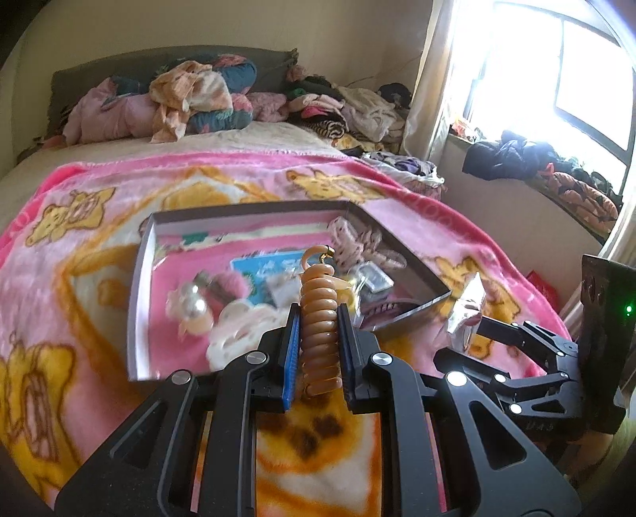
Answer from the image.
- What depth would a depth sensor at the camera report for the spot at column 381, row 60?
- 73.7 inches
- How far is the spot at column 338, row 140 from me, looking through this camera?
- 59.7 inches
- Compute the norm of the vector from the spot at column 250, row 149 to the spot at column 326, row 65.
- 69.6 inches
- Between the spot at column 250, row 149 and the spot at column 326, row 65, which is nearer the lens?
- the spot at column 250, row 149
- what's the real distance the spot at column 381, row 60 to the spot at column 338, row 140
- 53.7 inches
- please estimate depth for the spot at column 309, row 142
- 38.4 inches
